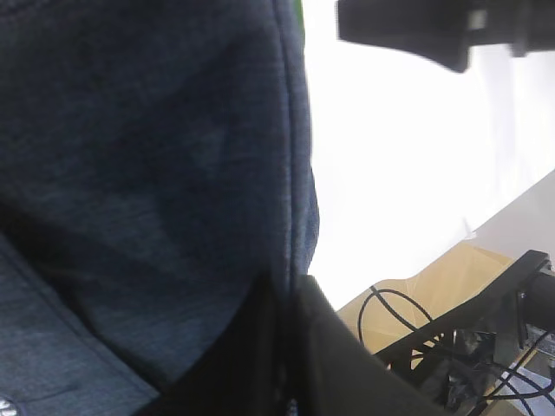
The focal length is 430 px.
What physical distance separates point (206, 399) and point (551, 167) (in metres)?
0.707

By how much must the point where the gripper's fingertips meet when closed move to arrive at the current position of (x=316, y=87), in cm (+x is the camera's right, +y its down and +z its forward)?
(3.2, -12.4, 25.0)

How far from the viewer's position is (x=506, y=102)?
21.26 inches

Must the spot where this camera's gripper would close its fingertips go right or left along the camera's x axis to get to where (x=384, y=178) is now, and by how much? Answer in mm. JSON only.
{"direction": "right", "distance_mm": 107}

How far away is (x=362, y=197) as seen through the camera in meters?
0.424

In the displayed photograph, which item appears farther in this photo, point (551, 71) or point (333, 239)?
point (551, 71)

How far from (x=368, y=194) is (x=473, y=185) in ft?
0.580

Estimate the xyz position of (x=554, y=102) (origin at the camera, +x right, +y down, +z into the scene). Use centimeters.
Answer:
(39.1, -12.9, 60.9)

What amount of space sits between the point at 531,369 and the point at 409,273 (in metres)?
0.269

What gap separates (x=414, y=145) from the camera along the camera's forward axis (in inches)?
17.91

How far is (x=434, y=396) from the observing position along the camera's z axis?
0.550 metres

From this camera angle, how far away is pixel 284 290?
0.345 feet

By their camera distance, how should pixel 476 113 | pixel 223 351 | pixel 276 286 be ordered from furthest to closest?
pixel 476 113 > pixel 276 286 > pixel 223 351

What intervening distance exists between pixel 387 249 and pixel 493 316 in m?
0.182

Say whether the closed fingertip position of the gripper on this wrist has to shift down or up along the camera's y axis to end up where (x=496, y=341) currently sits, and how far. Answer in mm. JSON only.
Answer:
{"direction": "down", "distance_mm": 150}

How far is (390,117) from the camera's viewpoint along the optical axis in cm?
42.9

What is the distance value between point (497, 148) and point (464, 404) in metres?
0.333

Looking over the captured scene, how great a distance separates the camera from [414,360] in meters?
0.562

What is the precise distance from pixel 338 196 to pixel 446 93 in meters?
0.181

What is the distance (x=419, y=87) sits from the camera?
44.5 cm

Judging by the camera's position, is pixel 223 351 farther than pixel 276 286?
No

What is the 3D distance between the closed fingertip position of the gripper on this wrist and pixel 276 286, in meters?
0.016

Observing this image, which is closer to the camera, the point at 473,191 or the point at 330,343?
the point at 330,343

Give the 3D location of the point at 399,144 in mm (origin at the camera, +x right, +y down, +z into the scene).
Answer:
(126, -51, 441)

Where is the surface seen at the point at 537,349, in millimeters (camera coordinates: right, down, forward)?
(334, 201, 554)

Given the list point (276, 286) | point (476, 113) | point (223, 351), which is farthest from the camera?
point (476, 113)

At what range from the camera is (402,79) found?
43.0 centimetres
